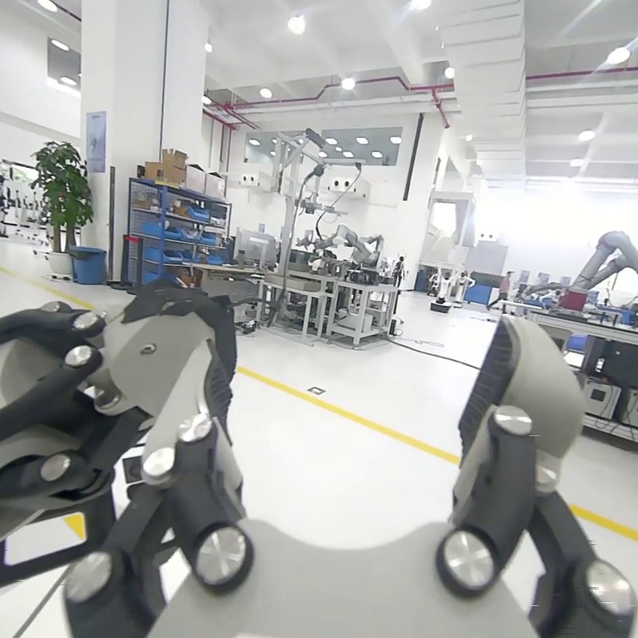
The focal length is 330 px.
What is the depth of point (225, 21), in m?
4.977
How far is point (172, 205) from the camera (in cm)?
413.7
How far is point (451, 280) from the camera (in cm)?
714.8
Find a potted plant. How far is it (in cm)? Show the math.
Location: (62, 173)
Edge pixels: (43, 202), (89, 186)
Span in the image = √((89 - 43)² + (202 - 186)²) = 49 px
Real span ≈ 60.4 cm
Depth = focal length × real span / span in the image = 330 × 60.4 / 49 = 406.8 cm
